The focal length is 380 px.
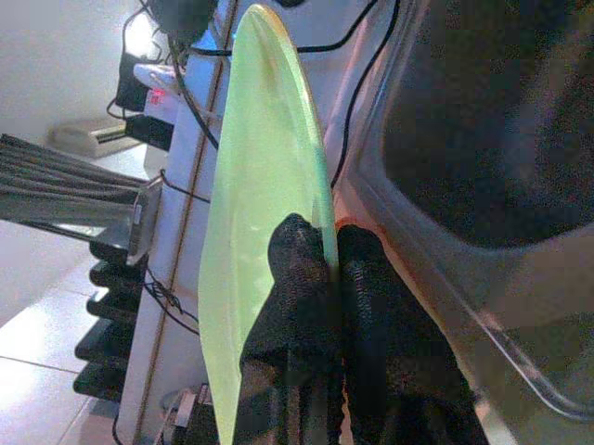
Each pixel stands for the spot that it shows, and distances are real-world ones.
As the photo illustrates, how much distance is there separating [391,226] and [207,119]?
11.84 inches

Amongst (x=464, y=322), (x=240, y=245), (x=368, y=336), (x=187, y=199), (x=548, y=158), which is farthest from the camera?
(x=187, y=199)

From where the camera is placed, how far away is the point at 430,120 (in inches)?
15.29

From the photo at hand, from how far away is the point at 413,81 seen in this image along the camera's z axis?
0.388 metres

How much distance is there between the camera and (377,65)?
0.453 m

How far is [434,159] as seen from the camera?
1.243ft

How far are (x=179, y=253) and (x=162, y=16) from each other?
49.7 cm

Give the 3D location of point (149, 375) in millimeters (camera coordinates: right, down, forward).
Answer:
(-265, 252, 655)

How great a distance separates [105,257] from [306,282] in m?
0.639

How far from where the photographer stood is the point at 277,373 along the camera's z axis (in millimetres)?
61

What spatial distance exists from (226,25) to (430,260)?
387 mm

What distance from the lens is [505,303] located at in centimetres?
14.7

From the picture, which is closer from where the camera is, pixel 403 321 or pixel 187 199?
pixel 403 321

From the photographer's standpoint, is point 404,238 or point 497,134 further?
point 497,134

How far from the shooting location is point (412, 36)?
1.238 ft

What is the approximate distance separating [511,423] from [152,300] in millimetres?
544

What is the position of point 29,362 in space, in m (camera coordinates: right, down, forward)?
(-0.589, 0.285, 0.809)

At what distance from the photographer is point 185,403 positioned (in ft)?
1.958

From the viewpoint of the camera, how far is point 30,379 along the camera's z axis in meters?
0.777

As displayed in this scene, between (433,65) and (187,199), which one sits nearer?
(433,65)

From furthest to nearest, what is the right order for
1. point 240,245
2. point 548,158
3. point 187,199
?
point 187,199, point 548,158, point 240,245

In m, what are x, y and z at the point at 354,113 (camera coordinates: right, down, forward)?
(0.067, -0.150, 0.479)

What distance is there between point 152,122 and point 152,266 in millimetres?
211
